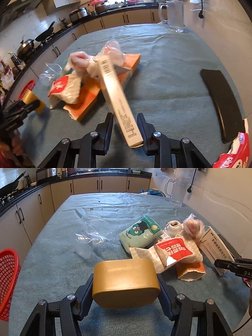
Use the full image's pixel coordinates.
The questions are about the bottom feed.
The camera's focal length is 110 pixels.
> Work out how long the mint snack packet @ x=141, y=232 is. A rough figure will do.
Roughly 8 cm.
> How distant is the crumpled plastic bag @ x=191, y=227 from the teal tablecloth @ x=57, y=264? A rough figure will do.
25 cm or so.
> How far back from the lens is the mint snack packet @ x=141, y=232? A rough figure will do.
Around 19 cm.
